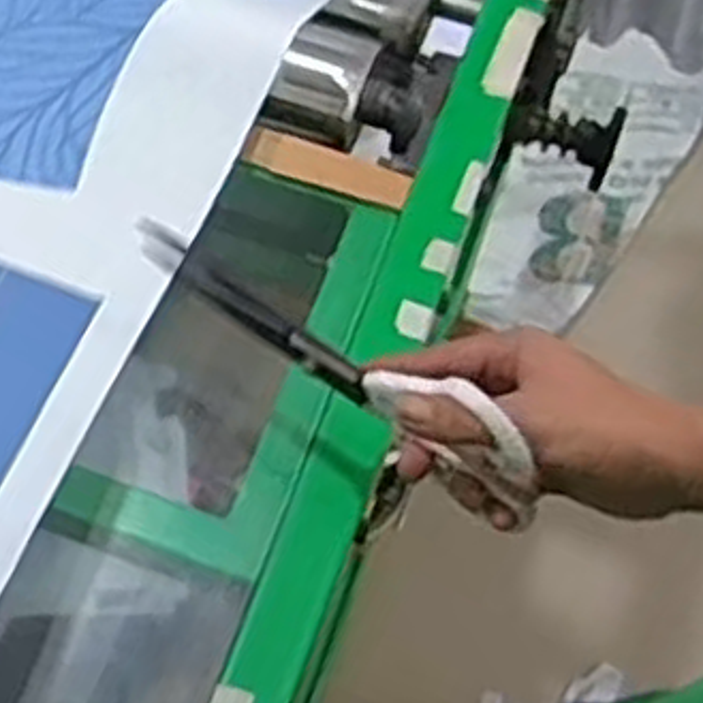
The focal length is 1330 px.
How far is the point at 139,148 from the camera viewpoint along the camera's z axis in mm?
814

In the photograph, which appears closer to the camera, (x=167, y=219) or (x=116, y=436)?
(x=167, y=219)

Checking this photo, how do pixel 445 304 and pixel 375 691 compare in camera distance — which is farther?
pixel 375 691

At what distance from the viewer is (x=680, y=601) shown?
5.272 feet

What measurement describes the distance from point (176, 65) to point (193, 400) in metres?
0.34

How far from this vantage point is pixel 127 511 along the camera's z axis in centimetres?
74.3

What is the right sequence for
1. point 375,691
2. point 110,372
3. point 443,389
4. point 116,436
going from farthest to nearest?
point 375,691 → point 116,436 → point 110,372 → point 443,389

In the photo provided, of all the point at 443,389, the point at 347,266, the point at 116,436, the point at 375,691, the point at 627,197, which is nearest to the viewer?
the point at 443,389

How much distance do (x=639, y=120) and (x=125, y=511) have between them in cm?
127.3

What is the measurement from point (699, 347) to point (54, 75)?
1091mm

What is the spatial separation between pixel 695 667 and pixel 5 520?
1.11m

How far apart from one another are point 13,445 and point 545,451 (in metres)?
0.46

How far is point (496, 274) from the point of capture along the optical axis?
1.73 meters

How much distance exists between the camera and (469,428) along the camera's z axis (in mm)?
599

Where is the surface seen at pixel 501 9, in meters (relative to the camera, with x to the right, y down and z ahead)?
(0.100, -0.230, 0.915)

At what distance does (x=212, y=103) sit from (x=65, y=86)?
9.4 cm

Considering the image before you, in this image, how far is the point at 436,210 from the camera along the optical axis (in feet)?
2.72

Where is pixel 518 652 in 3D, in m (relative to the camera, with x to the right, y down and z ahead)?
(0.198, 0.360, 1.604)

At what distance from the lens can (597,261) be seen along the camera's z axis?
1751mm

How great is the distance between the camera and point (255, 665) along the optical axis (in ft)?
2.29

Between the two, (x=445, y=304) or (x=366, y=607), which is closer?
(x=445, y=304)

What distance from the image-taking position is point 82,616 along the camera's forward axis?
100.1 centimetres

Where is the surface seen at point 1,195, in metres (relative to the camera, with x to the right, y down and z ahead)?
(-0.209, -0.093, 0.783)
